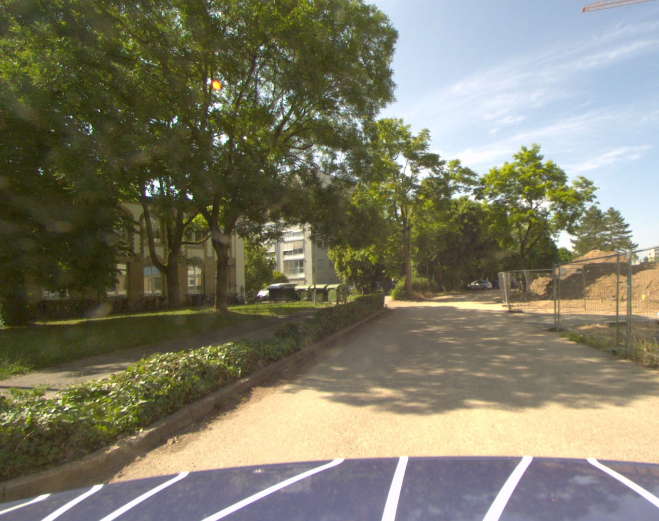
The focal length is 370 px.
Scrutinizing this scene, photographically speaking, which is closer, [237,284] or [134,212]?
[134,212]

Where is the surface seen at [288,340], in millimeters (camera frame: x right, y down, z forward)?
(-762, 1732, 8141)

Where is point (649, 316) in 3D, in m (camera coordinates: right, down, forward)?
(12.70, 2.18, 12.15)

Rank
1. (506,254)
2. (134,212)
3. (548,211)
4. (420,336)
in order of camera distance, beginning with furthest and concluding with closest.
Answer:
(506,254) → (134,212) → (548,211) → (420,336)

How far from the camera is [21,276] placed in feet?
38.6

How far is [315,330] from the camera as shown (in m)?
9.13

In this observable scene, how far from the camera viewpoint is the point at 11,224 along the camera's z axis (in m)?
12.2

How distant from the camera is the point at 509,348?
7806mm

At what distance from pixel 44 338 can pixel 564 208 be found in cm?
2591

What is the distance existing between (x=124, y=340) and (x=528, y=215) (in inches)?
938

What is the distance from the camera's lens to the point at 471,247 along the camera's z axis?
36856 millimetres

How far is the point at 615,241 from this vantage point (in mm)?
65242

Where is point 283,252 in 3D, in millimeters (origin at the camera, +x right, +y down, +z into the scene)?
(-6673, -1287, 63453)

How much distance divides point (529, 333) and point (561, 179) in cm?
2067

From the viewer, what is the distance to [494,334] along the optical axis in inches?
394

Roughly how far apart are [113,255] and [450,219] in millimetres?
25798

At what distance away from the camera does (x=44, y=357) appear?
8.73 m

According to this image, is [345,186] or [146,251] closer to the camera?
[345,186]

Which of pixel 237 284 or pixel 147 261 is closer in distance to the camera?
pixel 147 261

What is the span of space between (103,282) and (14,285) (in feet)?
7.15

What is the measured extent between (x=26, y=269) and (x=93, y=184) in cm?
516

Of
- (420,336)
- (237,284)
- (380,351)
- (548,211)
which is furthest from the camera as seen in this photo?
(237,284)

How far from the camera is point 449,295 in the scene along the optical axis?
30612 mm
